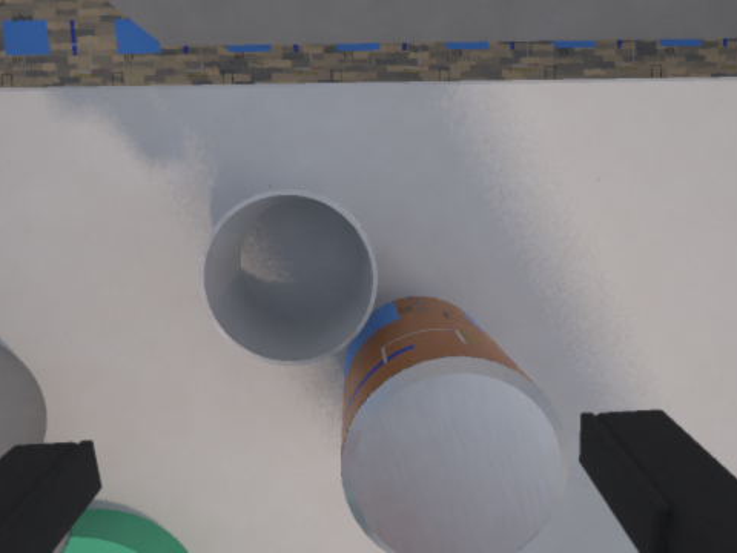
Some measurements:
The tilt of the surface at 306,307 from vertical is 90 degrees.
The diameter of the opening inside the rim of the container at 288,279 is 6.4 cm.
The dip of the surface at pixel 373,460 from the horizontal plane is 0 degrees.
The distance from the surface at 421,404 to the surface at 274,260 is 12.4 cm.
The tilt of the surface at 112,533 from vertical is 1 degree.
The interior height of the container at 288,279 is 5.9 cm.
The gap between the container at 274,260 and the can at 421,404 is 0.8 cm.
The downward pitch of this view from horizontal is 81 degrees.
